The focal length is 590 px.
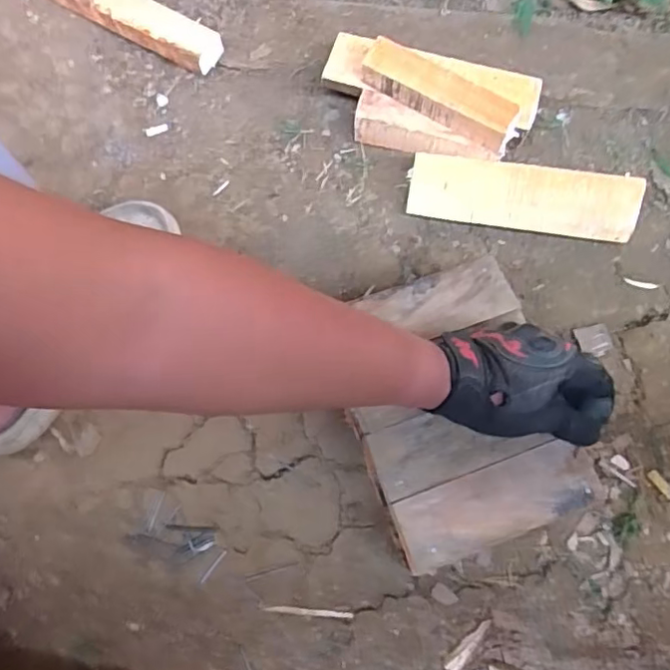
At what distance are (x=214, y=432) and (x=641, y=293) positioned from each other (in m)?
0.477

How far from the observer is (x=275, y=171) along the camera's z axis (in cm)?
70.4

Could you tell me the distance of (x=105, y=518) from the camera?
58.5 centimetres

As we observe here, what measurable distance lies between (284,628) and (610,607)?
0.298 meters

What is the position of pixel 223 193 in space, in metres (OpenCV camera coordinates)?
(-0.129, -0.164, 0.688)

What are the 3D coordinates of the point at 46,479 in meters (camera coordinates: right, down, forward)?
(-0.292, 0.146, 0.600)

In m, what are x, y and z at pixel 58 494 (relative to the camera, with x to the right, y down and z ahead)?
(-0.277, 0.159, 0.595)

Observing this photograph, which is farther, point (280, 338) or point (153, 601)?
point (153, 601)

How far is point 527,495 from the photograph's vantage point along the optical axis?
1.638 feet

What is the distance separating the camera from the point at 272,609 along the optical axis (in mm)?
549

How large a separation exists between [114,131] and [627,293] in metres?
0.623

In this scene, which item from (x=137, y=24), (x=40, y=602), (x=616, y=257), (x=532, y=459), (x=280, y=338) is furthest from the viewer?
(x=137, y=24)

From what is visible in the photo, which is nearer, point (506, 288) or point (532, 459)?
point (532, 459)

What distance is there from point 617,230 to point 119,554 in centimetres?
60.0

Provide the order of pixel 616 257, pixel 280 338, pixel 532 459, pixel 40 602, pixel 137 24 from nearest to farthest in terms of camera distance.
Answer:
pixel 280 338, pixel 532 459, pixel 40 602, pixel 616 257, pixel 137 24

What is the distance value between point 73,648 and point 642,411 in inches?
23.42

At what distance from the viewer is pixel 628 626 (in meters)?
0.537

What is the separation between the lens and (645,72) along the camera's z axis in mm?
698

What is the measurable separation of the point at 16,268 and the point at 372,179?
1.654 ft

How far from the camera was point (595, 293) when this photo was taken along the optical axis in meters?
0.641

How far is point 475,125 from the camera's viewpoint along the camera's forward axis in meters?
0.633

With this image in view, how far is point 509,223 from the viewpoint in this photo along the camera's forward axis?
0.643 meters
